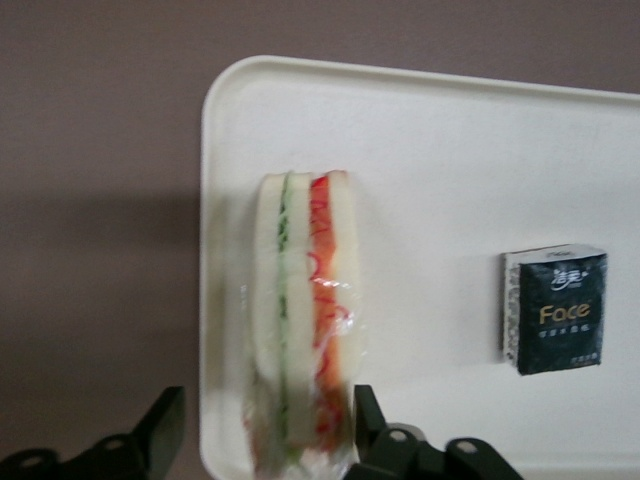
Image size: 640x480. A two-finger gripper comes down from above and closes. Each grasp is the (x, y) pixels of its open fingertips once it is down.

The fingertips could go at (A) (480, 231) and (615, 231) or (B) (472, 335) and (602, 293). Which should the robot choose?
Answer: B

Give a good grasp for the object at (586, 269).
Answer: [[479, 294], [594, 225]]

